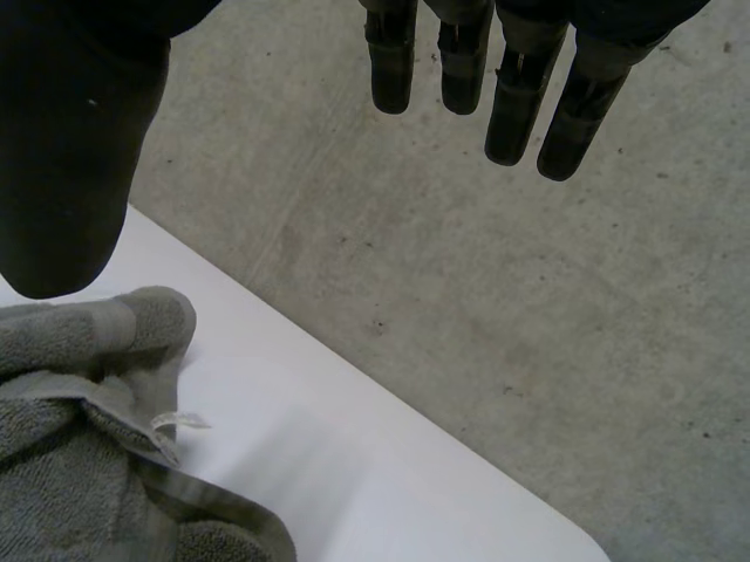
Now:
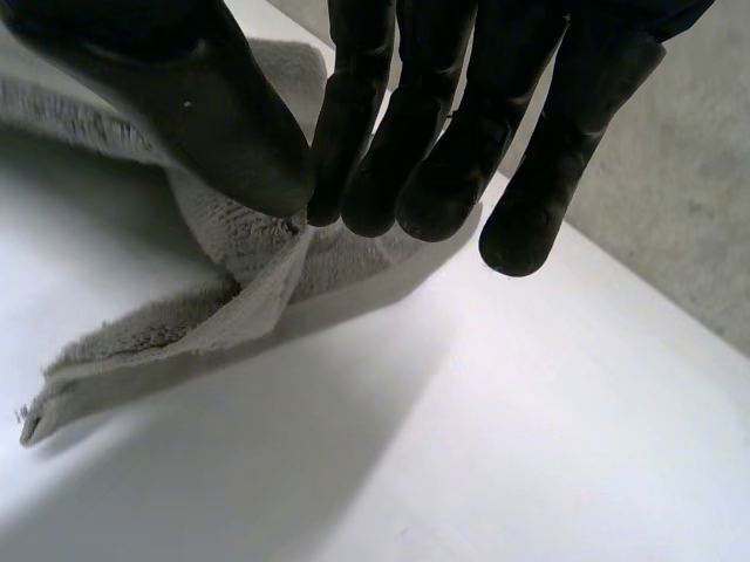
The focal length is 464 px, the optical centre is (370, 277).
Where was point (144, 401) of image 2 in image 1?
out of view
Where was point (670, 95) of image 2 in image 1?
[473, 297]
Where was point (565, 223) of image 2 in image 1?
[404, 403]
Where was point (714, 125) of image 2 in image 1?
[509, 322]
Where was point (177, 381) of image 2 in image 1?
out of view
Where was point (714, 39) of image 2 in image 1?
[496, 256]
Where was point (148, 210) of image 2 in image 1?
out of view
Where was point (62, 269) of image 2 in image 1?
out of view
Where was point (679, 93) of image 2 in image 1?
[479, 295]
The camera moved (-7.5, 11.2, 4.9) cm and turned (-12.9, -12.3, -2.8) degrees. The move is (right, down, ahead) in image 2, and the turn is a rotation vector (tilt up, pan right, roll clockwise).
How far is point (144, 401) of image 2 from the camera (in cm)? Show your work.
In image 1: out of view, so can't triangulate
Depth ≈ 16.5 cm
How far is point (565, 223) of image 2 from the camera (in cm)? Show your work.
In image 1: (404, 403)
Lens distortion: small
Without the rotation = (404, 403) rotated by (12.9, 12.3, 2.8) degrees = (501, 302)
Parallax in y = 302 − 223 = 79 px
Pixels from centre = 302 − 277 = 25 px
Depth = (focal length × move down − pixels from centre × move ahead) ÷ parallax = (464 × 11.2 − 25 × 4.9) ÷ 79 = (5196.8 − 122.5) ÷ 79 = 5074.3 ÷ 79 = 64.2 cm
